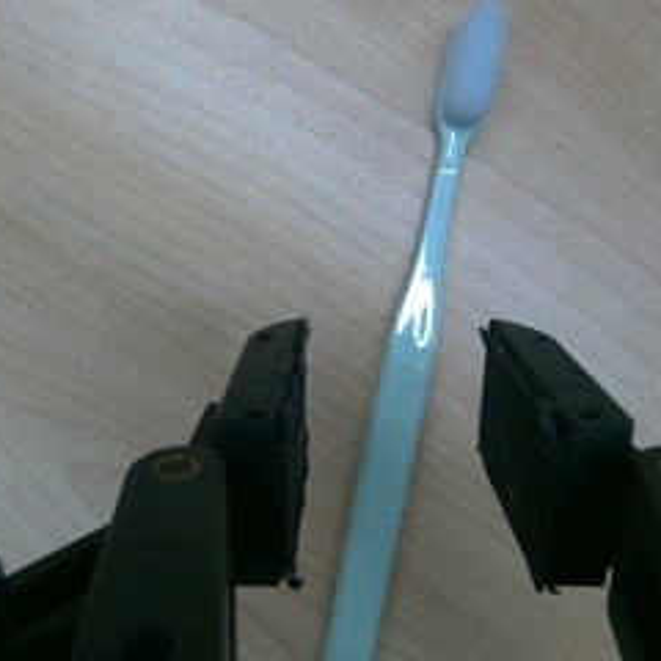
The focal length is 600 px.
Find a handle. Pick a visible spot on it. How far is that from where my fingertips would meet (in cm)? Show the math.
Where the fingertips would meet: at (393, 365), depth ≈ 11.2 cm
Handle: at (397, 373), depth ≈ 15.1 cm
Ahead = object depth - fingertip depth = 15.1 - 11.2 = 3.9 cm
Right of the fingertips ≈ 0.4 cm
Down from the fingertips ≈ 0.4 cm
Distance = √(ahead² + right² + down²) = √(3.9² + 0.4² + 0.4²) = 3.9 cm
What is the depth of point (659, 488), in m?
0.063
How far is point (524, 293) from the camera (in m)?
0.154
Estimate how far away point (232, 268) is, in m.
0.152
